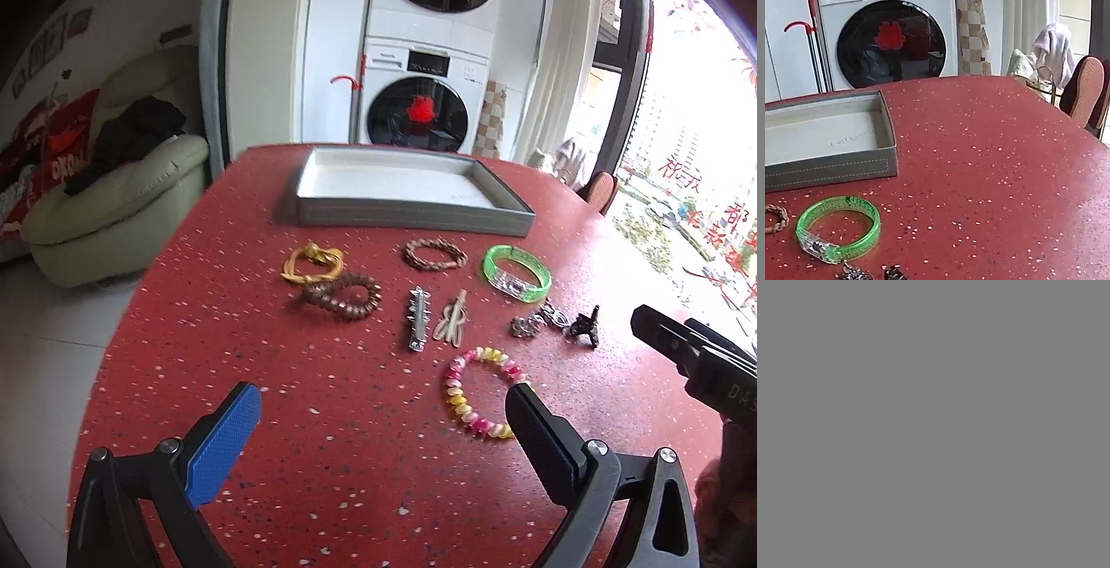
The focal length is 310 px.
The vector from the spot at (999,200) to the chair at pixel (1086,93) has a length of seventy-two centimetres.
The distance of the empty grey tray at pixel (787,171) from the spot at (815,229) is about eight centimetres.
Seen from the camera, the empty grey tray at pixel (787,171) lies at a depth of thirty centimetres.
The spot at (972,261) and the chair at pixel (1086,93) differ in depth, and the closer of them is the spot at (972,261).
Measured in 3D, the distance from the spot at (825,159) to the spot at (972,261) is eighteen centimetres.
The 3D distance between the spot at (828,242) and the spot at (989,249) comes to thirteen centimetres.
